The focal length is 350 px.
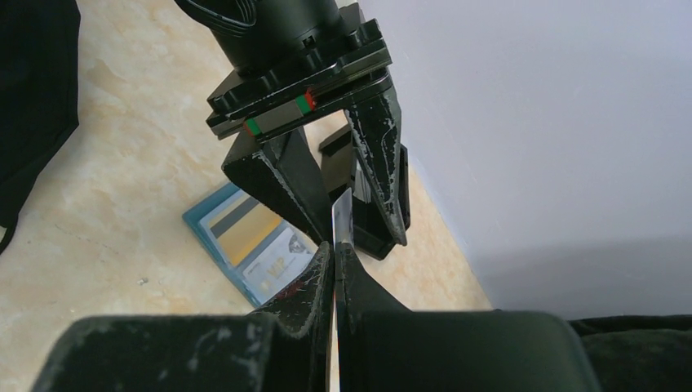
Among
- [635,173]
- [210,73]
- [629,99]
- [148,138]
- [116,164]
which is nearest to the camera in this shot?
[116,164]

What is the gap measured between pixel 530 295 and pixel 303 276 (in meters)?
0.791

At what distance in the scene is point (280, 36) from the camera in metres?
0.144

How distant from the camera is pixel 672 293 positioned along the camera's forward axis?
61.9 cm

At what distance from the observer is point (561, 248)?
685mm

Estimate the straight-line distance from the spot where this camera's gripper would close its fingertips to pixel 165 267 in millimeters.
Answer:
239

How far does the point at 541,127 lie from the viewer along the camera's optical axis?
61.5 cm

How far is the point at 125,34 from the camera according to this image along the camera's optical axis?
0.372 metres

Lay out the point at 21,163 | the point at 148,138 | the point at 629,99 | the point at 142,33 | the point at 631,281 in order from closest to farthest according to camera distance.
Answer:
the point at 21,163 → the point at 148,138 → the point at 142,33 → the point at 629,99 → the point at 631,281

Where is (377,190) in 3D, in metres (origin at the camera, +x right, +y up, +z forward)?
(0.014, 0.004, 0.162)

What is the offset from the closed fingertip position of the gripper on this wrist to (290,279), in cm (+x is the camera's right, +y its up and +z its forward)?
(-5.8, -7.1, 24.9)

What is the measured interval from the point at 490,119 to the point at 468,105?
0.157 feet

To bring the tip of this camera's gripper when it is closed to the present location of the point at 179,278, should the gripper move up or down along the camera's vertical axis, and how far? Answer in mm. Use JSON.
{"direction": "down", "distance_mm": 54}

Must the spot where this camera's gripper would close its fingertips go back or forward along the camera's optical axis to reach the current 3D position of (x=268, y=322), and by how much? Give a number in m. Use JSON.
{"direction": "back", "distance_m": 0.115}

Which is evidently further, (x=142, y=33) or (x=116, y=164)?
(x=142, y=33)

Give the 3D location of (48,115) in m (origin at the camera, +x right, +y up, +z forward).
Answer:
(-0.226, 0.063, 0.264)

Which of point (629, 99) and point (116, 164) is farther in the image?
point (629, 99)

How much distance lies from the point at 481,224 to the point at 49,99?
71.5 centimetres

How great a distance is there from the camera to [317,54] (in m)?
0.138

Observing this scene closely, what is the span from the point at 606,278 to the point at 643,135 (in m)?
0.281

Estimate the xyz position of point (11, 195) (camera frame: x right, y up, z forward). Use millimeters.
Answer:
(-230, 2, 240)

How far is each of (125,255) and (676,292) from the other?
84.2cm

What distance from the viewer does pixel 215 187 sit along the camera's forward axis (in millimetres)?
386

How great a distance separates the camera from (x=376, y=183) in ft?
0.522

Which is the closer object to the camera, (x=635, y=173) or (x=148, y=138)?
(x=148, y=138)

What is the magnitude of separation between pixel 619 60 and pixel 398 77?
355 mm

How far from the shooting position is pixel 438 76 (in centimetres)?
66.3
